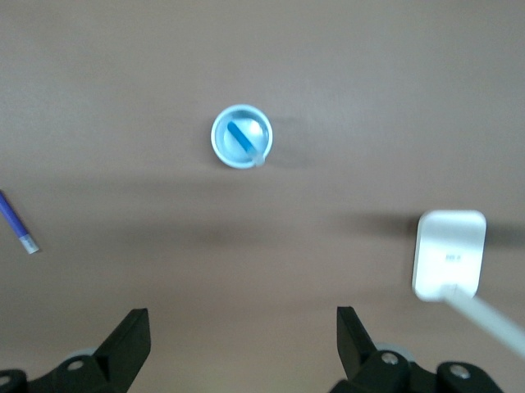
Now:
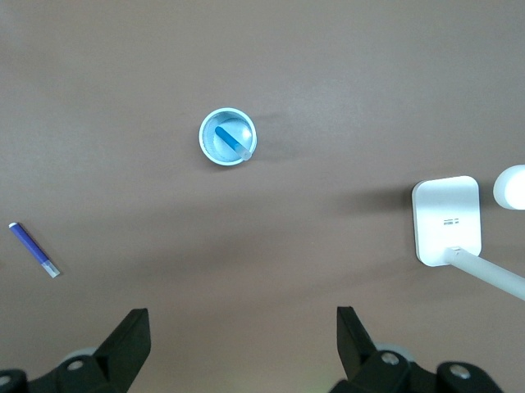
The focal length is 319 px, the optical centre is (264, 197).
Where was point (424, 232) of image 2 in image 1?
[424, 264]
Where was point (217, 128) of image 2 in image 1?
[230, 125]
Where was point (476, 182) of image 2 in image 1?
[485, 219]
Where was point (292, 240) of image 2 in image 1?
[289, 251]
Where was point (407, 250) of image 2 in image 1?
[403, 280]
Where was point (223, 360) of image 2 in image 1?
[198, 363]
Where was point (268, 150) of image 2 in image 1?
[280, 155]
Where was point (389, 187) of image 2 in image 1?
[397, 212]
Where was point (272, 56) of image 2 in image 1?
[300, 57]
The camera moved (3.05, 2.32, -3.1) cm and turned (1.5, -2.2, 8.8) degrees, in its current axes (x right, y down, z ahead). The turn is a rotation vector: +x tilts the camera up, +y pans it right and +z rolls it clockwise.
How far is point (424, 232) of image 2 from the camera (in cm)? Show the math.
Match in image 1: (424, 264)
Lens distortion: small
Without the rotation = (424, 264) rotated by (-1.5, 2.2, -8.8) degrees = (450, 247)
Disparity in x = 450 - 424 = 26 px
Pixels from centre = 450 - 264 = 186 px
Depth = (focal length * move right - pixels from centre * move ahead) / disparity = (319 * 3.05 - 186 * (-3.1)) / 26 = (972.95 - (-576.6)) / 26 = 1549.55 / 26 = 59.6 cm
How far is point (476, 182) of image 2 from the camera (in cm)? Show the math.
Match in image 1: (485, 219)
Lens distortion: small
Without the rotation = (485, 219) rotated by (-1.5, 2.2, -8.8) degrees = (505, 192)
Disparity in x = 505 - 476 = 29 px
Pixels from centre = 505 - 264 = 241 px
Depth = (focal length * move right - pixels from centre * move ahead) / disparity = (319 * 3.05 - 241 * (-3.1)) / 29 = (972.95 - (-747.1)) / 29 = 1720.05 / 29 = 59.3 cm
